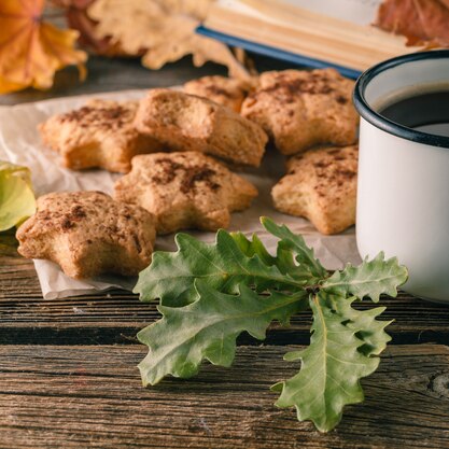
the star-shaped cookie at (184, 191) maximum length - 2.4 in
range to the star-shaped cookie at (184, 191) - 24.0 in
